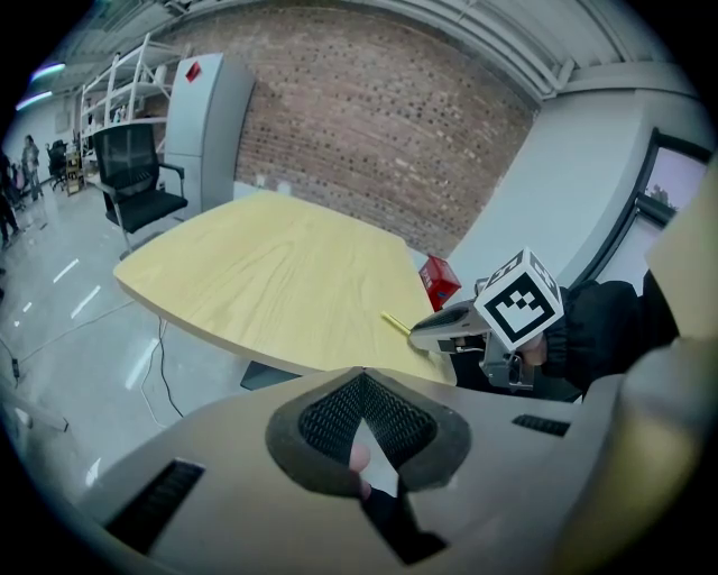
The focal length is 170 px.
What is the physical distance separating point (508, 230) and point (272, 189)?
2.25 metres

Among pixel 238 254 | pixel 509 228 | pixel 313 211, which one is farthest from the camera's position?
pixel 509 228

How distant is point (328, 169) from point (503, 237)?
167.2cm

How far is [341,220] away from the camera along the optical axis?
0.56m

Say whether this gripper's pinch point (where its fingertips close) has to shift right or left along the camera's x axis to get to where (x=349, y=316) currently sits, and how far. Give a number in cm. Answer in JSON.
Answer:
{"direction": "left", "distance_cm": 2.6}

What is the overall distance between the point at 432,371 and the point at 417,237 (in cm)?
173.2

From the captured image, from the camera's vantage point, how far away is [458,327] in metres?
0.19

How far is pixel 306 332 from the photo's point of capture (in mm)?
207

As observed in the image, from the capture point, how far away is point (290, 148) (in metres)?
1.26

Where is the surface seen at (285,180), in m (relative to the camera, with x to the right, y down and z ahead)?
(-0.752, -1.047, 1.449)

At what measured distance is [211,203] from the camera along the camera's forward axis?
1.19 metres

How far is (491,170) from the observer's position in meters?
1.22

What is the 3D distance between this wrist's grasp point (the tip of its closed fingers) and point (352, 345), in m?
0.11

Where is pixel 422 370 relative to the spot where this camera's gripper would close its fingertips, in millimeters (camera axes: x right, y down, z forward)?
(82, 71, 118)

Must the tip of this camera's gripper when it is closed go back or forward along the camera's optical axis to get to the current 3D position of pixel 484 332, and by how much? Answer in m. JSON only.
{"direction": "forward", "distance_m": 0.056}

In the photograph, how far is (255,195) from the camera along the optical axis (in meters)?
0.48

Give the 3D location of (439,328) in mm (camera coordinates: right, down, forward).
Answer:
(108, 60, 219)

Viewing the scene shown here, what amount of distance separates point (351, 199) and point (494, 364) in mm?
1704

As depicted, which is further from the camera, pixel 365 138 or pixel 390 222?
pixel 390 222

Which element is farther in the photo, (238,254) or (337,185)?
(337,185)

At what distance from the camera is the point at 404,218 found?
1638mm

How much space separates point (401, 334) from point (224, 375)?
2.756 feet

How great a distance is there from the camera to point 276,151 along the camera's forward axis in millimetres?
1265

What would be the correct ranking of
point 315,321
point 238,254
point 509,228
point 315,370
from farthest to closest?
point 509,228
point 238,254
point 315,321
point 315,370

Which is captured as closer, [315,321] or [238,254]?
[315,321]

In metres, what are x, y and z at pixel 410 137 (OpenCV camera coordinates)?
(0.423, -1.285, 1.168)

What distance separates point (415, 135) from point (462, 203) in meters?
0.80
